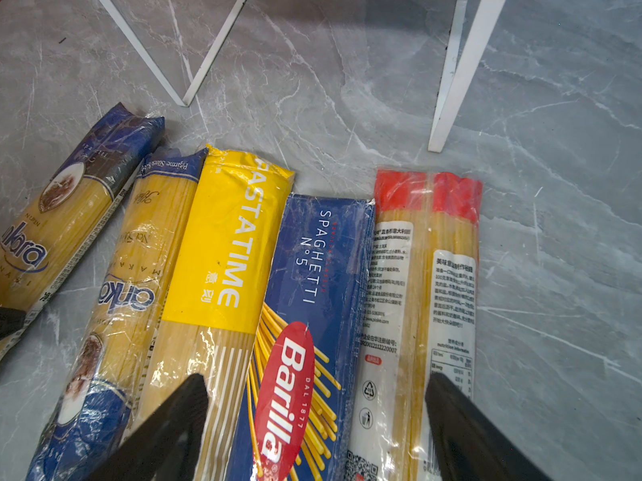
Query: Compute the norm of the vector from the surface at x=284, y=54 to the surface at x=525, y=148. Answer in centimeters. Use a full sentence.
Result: The surface at x=525, y=148 lies at a distance from the surface at x=284, y=54 of about 27.8 cm.
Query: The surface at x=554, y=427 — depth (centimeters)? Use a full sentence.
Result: Judging by eye, the surface at x=554, y=427 is 18.2 cm from the camera.
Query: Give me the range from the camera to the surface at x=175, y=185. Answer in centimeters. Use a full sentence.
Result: The distance from the camera to the surface at x=175, y=185 is 24.1 cm.
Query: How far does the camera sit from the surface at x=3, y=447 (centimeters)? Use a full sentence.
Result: From where the picture was taken, the surface at x=3, y=447 is about 22.1 cm away.
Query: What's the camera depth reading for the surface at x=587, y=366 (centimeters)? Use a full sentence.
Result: In camera coordinates, the surface at x=587, y=366 has a depth of 19.0 cm.
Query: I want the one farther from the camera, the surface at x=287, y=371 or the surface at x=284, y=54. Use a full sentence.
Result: For the surface at x=287, y=371 versus the surface at x=284, y=54, the deeper object is the surface at x=284, y=54.
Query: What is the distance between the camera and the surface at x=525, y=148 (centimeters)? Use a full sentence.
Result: In camera coordinates, the surface at x=525, y=148 has a depth of 24.7 cm.
